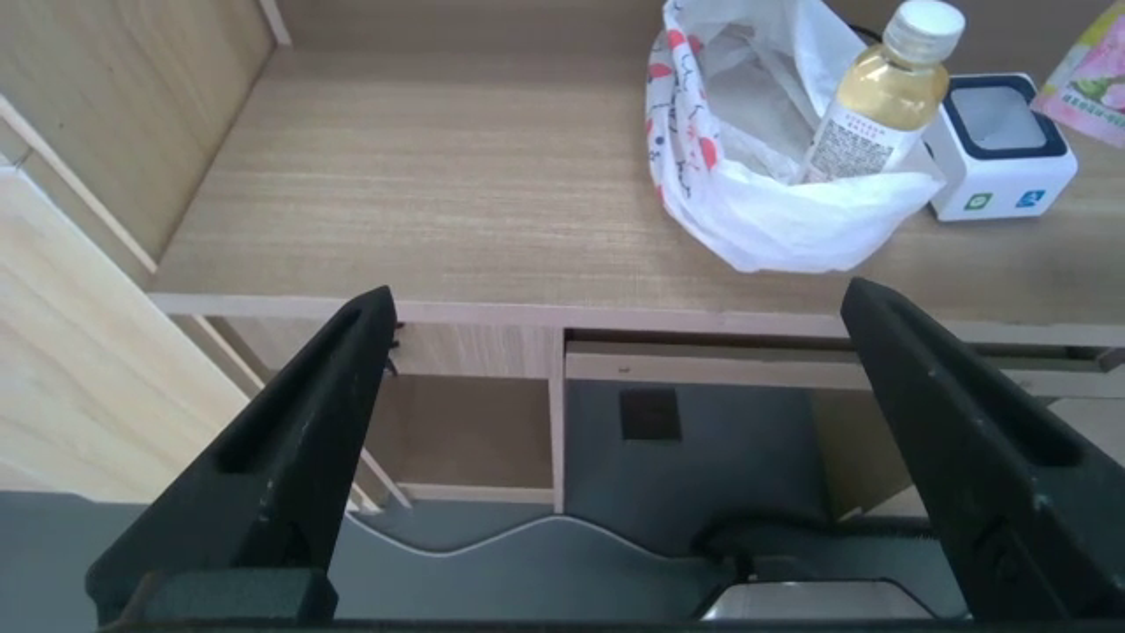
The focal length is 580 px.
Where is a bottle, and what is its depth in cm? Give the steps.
Location: (892, 88)
Edges: (843, 77), (930, 121)
Apparent size = √((930 - 843)² + (121 - 77)²) = 97 px
Physical size ≈ 5.7 cm
Distance from the camera = focal length · physical size / apparent size = 580 · 5.7 / 97 = 34.1 cm
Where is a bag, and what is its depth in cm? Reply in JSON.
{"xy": [751, 58], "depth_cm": 55.3}
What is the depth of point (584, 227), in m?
0.448
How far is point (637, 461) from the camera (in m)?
1.050
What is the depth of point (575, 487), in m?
1.024
